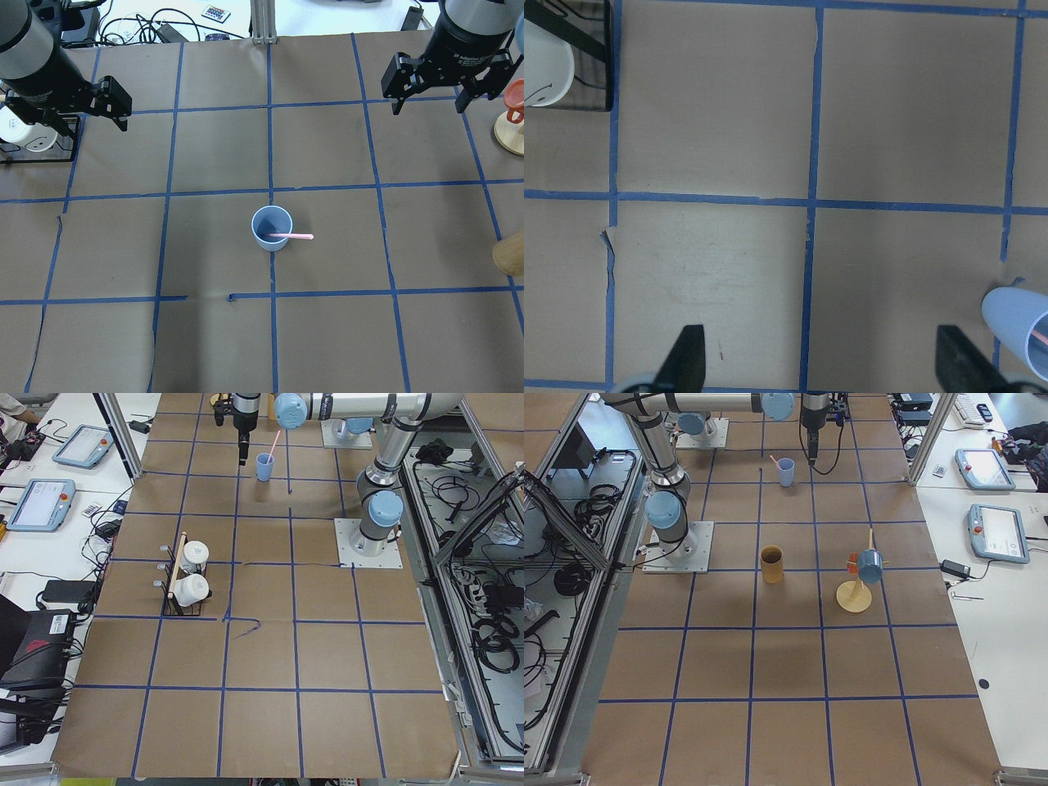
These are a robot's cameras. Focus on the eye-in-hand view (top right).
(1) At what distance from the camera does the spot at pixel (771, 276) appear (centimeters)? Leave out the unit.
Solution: 46.7
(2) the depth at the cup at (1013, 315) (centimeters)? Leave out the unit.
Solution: 39.5
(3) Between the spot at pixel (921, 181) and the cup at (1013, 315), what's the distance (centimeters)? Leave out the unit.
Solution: 17.5
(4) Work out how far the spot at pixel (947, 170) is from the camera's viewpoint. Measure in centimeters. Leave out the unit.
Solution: 46.4
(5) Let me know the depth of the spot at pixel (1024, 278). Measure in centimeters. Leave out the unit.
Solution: 47.1
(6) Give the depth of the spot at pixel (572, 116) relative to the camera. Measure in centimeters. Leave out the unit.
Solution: 45.5
